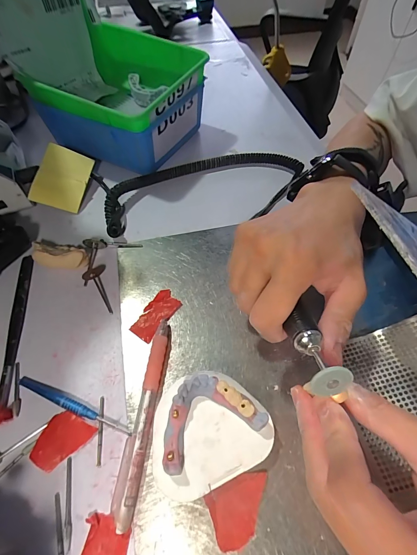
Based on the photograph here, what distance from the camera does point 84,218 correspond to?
12.65 inches

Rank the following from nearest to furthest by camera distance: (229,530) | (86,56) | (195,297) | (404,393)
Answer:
1. (229,530)
2. (404,393)
3. (195,297)
4. (86,56)

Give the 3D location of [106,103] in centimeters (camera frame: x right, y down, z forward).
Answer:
(-13.5, -23.1, 38.4)

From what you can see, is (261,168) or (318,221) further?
(261,168)

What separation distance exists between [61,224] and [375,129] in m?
0.360

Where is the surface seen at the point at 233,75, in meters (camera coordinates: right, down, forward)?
(0.047, -0.373, 0.533)

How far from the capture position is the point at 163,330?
0.235m

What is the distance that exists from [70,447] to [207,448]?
0.096 metres

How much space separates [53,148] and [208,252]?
0.216m

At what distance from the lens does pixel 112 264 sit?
0.288m

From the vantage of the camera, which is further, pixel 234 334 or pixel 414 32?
pixel 414 32

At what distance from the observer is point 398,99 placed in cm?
30.0

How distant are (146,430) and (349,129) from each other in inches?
14.50

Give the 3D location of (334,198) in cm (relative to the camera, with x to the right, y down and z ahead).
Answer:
(9.5, -6.0, 21.9)

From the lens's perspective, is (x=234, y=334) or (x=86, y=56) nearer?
(x=234, y=334)

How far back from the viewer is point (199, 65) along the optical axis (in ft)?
1.117

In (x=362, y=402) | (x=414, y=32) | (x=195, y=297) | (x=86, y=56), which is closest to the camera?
(x=362, y=402)

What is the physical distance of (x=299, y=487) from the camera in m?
0.185

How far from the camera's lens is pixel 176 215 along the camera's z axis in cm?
32.3

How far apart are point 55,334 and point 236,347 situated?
15.5 cm

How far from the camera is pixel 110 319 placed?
9.96 inches

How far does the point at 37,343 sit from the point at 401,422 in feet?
0.849

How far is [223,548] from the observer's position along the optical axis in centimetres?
17.1
